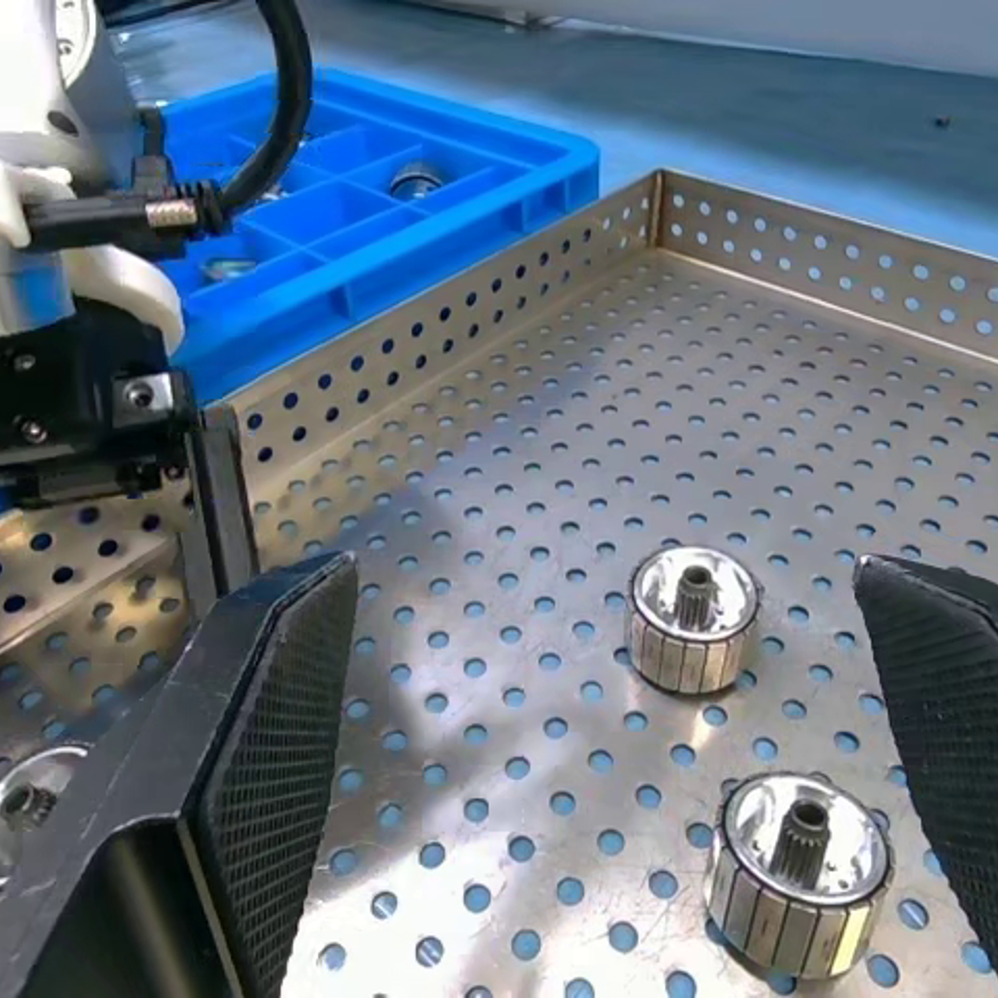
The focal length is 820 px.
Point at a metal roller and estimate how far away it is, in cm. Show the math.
Location: (801, 857)
Edges: (713, 855), (883, 895)
Size in the image = sqrt((883 - 713)**2 + (895 - 855)**2) = 175 px
Physical size ~ 3.3 cm
Distance = focal length * physical size / size in the image = 820 * 3.3 / 175 = 15.5 cm
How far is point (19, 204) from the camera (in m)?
0.13
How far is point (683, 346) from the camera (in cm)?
34.5
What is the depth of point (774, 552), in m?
0.26
